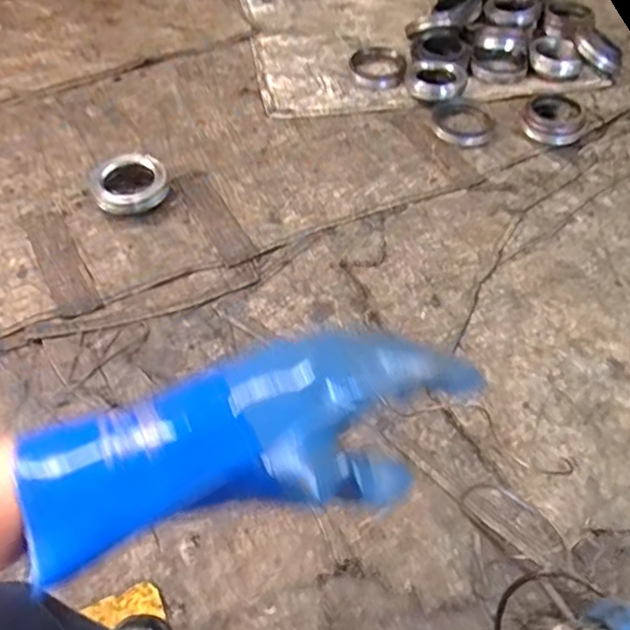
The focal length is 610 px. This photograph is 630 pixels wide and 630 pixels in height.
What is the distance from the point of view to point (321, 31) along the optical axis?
5.626 ft

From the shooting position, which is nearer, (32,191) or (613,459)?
(613,459)

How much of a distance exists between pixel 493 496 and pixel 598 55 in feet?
4.147

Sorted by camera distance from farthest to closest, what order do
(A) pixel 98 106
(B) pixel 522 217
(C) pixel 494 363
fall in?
(A) pixel 98 106 > (B) pixel 522 217 > (C) pixel 494 363

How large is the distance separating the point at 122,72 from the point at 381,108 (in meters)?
0.649

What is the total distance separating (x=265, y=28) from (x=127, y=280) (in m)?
0.964

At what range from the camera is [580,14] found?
168.1 cm

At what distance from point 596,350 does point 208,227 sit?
76.9 cm

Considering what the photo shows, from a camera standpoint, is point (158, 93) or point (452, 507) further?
point (158, 93)

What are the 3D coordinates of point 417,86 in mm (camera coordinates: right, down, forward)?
(254, -564, 1511)

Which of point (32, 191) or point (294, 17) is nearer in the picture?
point (32, 191)

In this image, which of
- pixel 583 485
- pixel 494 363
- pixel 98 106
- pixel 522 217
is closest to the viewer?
pixel 583 485

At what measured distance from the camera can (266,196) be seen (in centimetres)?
128.7

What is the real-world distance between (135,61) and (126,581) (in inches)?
49.48

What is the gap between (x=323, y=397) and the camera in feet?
1.042

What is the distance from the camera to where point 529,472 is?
920 mm

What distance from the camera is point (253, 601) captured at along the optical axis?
0.825 metres

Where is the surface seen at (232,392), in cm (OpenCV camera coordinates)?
(-4.2, 4.0, 32.0)

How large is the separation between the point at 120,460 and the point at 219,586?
610 mm

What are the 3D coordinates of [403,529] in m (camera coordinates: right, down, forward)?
(0.129, 0.314, 0.886)

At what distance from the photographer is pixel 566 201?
4.289ft

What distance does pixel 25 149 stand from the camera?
4.384 feet

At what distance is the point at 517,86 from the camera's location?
1.590 meters
